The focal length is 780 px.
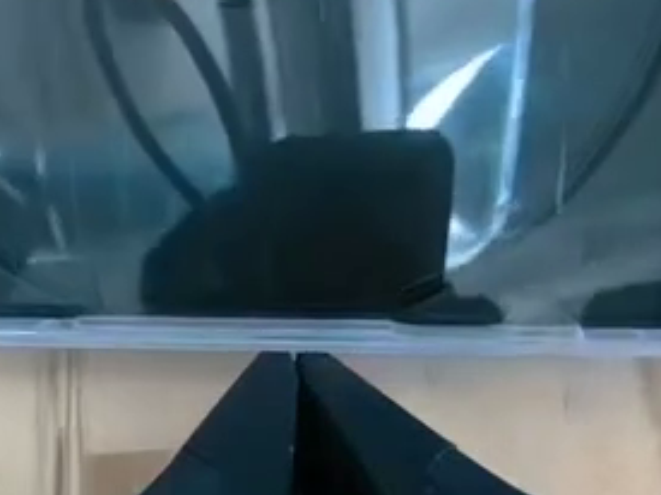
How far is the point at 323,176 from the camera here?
0.105 meters

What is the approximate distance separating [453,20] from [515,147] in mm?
19

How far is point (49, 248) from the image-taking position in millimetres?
101

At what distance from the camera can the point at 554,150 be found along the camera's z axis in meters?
0.108

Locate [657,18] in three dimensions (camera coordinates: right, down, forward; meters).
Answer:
(0.042, -0.030, 0.110)

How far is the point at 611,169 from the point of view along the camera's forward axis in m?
0.109

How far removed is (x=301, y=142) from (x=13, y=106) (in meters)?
0.039

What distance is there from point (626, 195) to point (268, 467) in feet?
0.210

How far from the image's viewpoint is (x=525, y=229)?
108 millimetres

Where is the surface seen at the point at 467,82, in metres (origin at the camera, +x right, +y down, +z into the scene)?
(0.018, -0.022, 0.108)

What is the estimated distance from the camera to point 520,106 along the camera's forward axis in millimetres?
108

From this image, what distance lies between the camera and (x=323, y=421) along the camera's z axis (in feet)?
0.275

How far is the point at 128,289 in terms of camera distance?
102 millimetres

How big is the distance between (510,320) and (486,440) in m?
0.017

